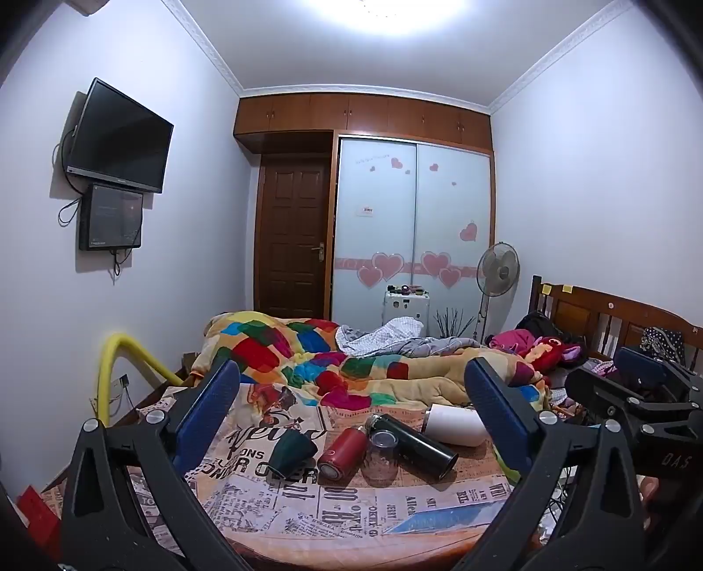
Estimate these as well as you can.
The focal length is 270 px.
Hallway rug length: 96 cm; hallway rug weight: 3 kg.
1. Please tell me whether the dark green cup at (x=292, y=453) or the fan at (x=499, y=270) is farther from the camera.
fan
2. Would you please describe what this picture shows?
A bedroom seen between dark robotic arms or grippers, with several bottles and cups lying on a printed bed cover, a bright blanket behind them, and a wardrobe, a door, a fan and a wall-mounted screen around the room.
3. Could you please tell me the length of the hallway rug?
96 cm
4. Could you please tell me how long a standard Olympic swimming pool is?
A standard Olympic swimming pool is 50 metres long.
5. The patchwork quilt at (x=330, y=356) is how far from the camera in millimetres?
1091
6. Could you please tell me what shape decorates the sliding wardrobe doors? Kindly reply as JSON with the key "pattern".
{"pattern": "hearts"}
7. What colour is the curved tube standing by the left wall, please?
Yellow
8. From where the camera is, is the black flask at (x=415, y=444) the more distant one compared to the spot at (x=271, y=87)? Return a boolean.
False
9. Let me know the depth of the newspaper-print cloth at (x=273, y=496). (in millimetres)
345
